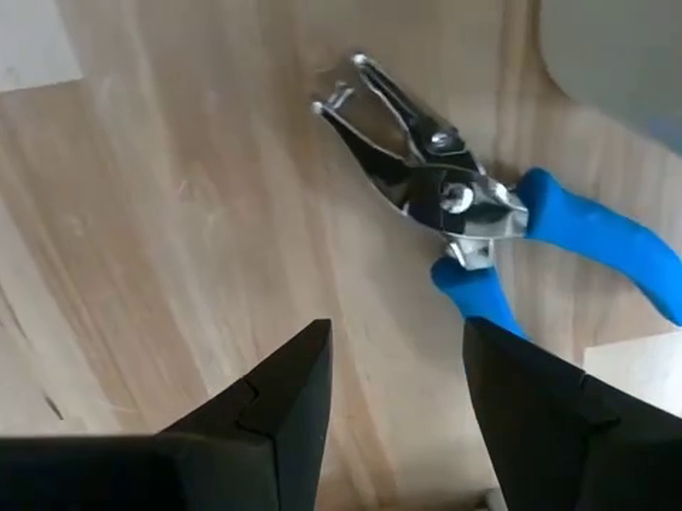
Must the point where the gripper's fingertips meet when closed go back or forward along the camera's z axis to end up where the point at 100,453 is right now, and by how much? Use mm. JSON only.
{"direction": "back", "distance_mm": 74}

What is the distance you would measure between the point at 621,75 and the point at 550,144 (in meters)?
0.033

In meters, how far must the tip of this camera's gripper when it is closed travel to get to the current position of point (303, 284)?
0.042

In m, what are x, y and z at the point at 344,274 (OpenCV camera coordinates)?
(0.001, 0.006, 0.139)

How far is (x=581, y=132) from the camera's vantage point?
0.125m

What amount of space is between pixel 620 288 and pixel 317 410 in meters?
0.118

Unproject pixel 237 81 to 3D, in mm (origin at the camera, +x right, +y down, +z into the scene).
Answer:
(-25, -43, 114)

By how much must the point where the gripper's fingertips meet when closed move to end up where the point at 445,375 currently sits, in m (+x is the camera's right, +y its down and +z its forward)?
(0.021, 0.023, 0.050)

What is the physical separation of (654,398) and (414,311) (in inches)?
4.15

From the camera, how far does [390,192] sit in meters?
0.117

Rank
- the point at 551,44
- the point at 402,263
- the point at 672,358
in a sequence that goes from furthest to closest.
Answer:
the point at 672,358 → the point at 402,263 → the point at 551,44

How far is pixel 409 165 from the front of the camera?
0.374 feet

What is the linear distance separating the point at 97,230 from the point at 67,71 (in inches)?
1.60

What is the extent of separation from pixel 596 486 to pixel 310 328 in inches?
2.30

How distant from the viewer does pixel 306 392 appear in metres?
0.073

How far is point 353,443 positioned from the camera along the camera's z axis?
169 mm

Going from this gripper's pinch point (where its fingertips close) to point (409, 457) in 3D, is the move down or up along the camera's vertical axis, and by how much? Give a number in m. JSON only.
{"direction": "down", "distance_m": 0.059}

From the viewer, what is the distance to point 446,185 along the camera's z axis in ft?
0.370

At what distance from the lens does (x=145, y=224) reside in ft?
0.420

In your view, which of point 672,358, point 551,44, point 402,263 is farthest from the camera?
point 672,358

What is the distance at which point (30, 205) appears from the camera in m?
0.123

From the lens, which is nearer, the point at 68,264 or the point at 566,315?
the point at 68,264

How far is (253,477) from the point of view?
0.050m

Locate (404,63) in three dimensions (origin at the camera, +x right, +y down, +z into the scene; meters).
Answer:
(0.016, -0.048, 0.115)

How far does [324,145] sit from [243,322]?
60 millimetres

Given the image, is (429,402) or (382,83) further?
(429,402)

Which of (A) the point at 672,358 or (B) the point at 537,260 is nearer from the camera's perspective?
(B) the point at 537,260
